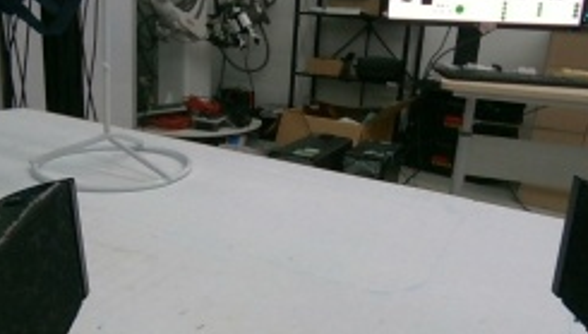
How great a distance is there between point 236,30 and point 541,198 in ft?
6.071

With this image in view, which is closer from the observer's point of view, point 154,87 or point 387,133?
point 387,133

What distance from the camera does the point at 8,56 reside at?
1382 mm

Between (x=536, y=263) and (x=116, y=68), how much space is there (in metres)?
2.337

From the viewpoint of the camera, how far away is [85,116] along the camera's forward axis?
1.449m

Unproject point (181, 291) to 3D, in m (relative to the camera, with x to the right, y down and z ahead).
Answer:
(-0.058, 0.064, 0.262)

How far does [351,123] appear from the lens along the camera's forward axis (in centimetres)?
261.2

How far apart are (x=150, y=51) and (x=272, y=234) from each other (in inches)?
111.87

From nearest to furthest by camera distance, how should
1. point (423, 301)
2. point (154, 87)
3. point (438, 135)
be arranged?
point (423, 301) → point (438, 135) → point (154, 87)

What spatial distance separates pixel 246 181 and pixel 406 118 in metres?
2.580

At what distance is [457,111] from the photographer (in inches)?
109.39

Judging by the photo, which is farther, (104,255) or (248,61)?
(248,61)

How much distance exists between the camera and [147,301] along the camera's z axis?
0.818ft

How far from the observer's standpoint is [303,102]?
3530 millimetres

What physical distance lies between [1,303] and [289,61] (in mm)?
3482

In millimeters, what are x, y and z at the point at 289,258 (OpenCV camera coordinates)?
(-3, 54, 309)

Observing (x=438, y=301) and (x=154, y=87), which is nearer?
(x=438, y=301)

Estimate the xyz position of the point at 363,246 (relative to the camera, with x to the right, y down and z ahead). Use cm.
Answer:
(4.4, 5.1, 33.5)

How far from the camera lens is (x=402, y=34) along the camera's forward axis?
3.212 m

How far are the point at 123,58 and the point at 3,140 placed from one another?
201.3cm

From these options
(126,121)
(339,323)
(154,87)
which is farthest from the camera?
(154,87)

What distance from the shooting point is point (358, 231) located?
0.358m

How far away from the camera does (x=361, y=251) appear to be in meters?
0.327
